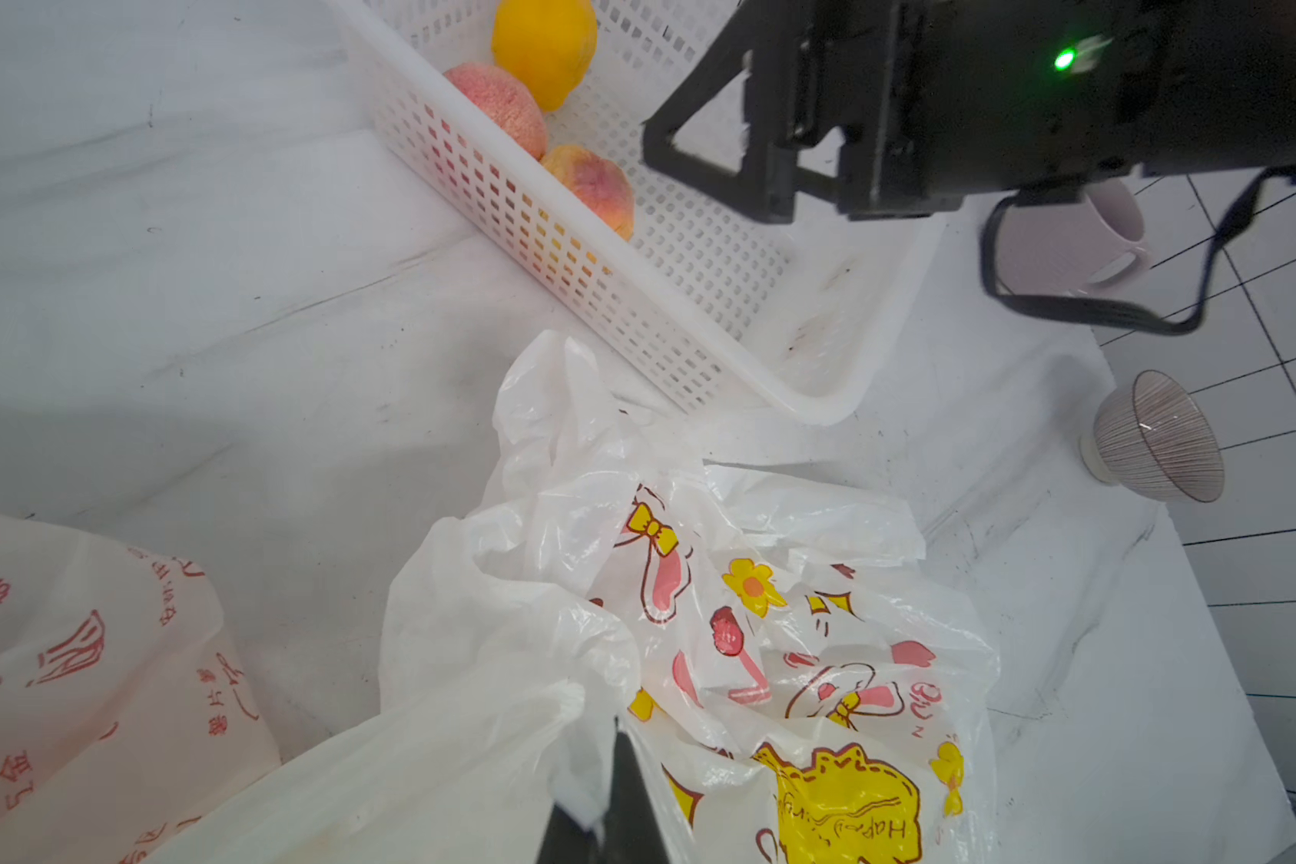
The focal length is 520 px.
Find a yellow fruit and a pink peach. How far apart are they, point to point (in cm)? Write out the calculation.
Yellow fruit: pixel (545, 33), depth: about 31.7 cm
Pink peach: pixel (499, 94), depth: about 28.9 cm
Difference across the image: about 5.9 cm
Depth difference = 31.7 - 28.9 = 2.8 cm
Total distance = sqrt(difference across the image^2 + depth difference^2) = sqrt(5.9^2 + 2.8^2) = 6.5 cm
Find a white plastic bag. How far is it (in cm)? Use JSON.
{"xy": [44, 727], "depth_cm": 13.3}
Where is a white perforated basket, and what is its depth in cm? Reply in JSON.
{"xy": [745, 312], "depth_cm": 38.4}
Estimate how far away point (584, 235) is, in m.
0.24
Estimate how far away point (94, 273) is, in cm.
24.8
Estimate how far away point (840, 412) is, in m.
0.25
